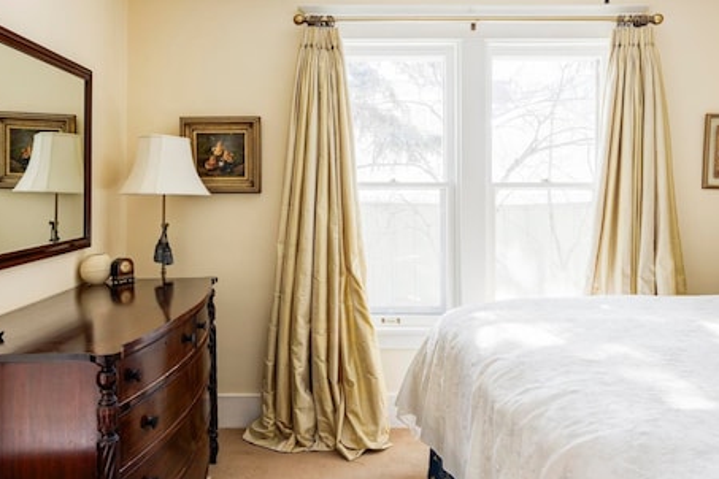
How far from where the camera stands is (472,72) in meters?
3.10

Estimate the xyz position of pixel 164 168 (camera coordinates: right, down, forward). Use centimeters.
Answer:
(-95, -34, 253)

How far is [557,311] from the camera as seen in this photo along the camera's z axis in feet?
7.40

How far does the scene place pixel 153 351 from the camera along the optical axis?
1.74 m

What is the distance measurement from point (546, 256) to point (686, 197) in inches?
33.8

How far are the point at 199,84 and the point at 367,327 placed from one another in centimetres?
170

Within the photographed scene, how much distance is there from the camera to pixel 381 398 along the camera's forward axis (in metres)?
2.97

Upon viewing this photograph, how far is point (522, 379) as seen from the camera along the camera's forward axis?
1.55 metres

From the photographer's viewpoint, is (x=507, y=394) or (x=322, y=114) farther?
(x=322, y=114)

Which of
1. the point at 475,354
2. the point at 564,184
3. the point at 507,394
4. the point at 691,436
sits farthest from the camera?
the point at 564,184

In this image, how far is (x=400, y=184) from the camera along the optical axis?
322cm

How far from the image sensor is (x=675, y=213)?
3033mm

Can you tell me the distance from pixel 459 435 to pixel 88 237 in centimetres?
190

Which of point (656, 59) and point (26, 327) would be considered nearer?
point (26, 327)

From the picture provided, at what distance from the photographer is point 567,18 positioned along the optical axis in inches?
120

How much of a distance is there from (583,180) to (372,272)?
1.40 metres

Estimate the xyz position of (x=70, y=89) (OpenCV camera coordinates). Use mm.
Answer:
(-1292, -672, 2302)

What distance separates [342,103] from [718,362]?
81.9 inches

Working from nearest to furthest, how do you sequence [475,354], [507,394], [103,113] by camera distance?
[507,394]
[475,354]
[103,113]

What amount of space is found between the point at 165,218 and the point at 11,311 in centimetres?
118

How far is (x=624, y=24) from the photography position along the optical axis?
3008 mm

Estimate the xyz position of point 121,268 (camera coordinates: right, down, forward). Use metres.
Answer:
(-1.15, 0.14, 2.53)

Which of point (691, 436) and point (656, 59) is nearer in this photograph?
point (691, 436)
